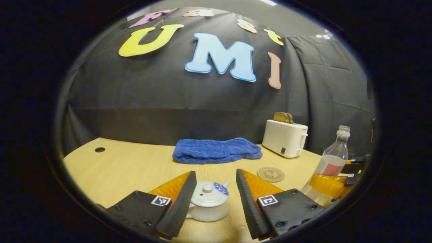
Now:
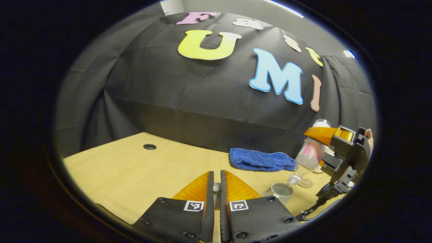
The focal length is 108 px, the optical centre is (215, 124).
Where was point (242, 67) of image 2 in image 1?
[180, 54]
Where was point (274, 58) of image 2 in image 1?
[218, 39]
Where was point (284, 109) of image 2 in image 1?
[233, 89]
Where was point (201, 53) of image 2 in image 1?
[137, 49]
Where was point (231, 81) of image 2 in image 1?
[166, 69]
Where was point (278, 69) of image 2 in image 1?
[222, 49]
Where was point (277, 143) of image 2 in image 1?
[232, 129]
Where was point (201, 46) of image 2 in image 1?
[140, 42]
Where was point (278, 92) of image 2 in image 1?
[221, 71]
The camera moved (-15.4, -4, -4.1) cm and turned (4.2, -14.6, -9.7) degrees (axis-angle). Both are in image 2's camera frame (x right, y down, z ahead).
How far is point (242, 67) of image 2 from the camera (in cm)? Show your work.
Same point in image 1: (180, 54)
Lens distortion: too large to triangulate
Estimated depth: about 50.8 cm
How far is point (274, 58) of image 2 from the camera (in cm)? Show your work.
Same point in image 1: (218, 39)
Lens distortion: too large to triangulate
Estimated depth: about 49.7 cm
